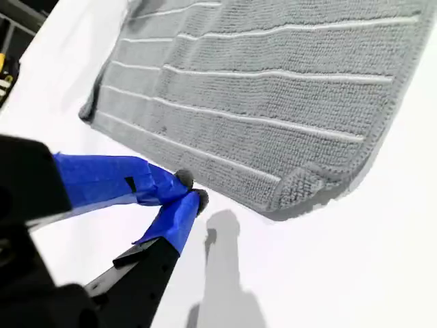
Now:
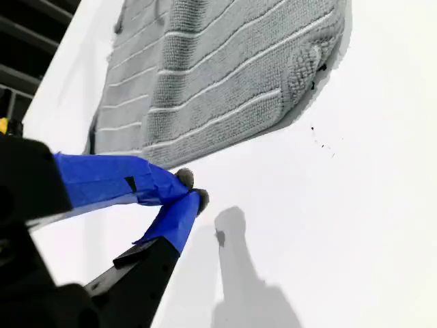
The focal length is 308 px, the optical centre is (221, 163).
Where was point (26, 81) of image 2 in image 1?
[27, 13]
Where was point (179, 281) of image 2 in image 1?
hidden
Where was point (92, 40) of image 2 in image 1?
out of view
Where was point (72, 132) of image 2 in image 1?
[73, 86]
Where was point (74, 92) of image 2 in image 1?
[80, 42]
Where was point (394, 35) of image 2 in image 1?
out of view
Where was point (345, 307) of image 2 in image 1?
out of view
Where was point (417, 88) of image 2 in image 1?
out of view
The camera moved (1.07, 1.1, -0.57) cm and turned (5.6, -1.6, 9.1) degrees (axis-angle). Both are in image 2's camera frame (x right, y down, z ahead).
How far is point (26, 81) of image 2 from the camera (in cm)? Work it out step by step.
Match in image 1: (27, 13)
Lens distortion: small
With the camera's turn undone = (27, 13) rotated by (-5.6, 1.6, -9.1) degrees = (28, 80)
Parallax in x = 28 - 26 = 2 px, too small to triangulate
Depth ≈ 162.1 cm
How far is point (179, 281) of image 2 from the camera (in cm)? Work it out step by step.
Match in image 1: hidden, so can't triangulate
Depth ≈ 16.7 cm
